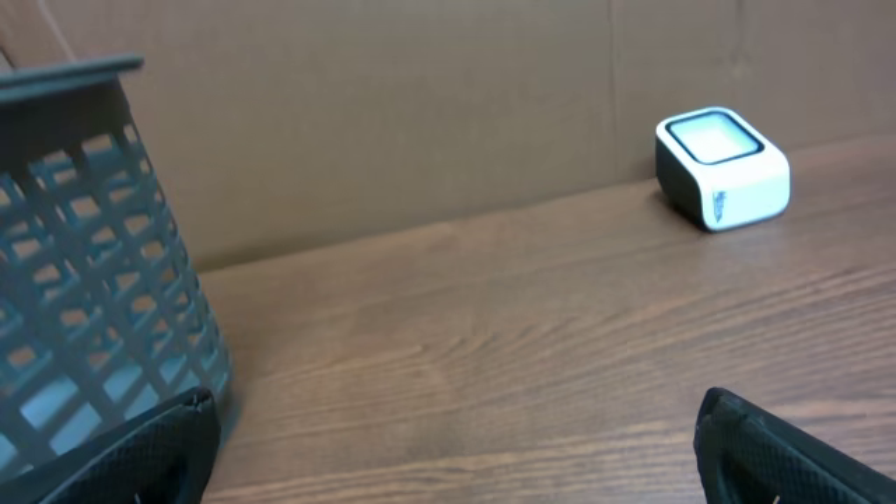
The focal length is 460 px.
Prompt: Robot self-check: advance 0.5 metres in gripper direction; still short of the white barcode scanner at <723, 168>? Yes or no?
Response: No.

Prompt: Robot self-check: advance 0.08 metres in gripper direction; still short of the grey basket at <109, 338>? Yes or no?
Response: Yes.

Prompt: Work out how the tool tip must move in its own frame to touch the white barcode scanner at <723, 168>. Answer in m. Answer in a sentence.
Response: In the tool frame, the offset from the fingertips to the white barcode scanner at <723, 168> is 0.263 metres right, 0.046 metres down and 0.359 metres forward.

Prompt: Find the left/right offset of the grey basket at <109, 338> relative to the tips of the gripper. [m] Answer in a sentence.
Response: The lateral move that lines the hand up with the grey basket at <109, 338> is 0.192 metres left.

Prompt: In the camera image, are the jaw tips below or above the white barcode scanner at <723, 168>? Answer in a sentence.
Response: In the camera image, the jaw tips are below the white barcode scanner at <723, 168>.

